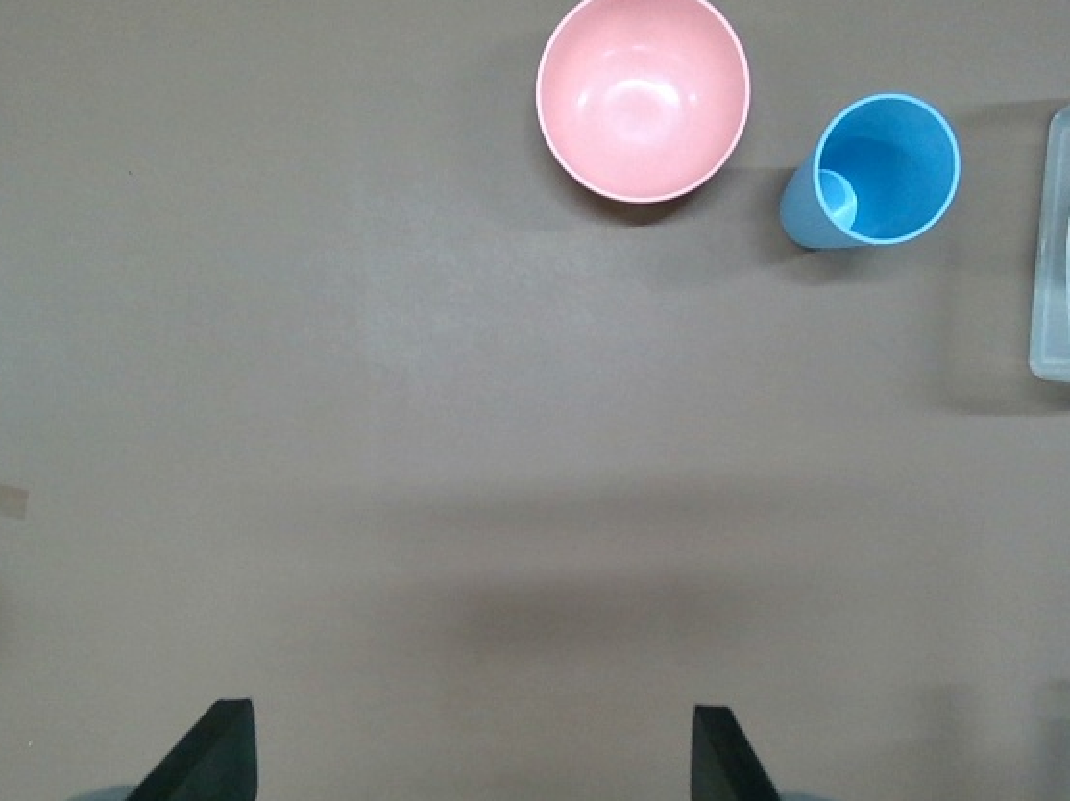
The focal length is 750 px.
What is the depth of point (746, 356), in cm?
53.8
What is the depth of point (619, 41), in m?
0.494
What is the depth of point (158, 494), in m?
0.555
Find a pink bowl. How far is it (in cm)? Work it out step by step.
Location: (642, 73)
Endpoints: (536, 95), (748, 95)
Size in pixels = 748 - 536 = 212 px
Actual size ≈ 13.5 cm
Distance = focal length × actual size / size in pixels = 750 × 13.5 / 212 = 47.8 cm
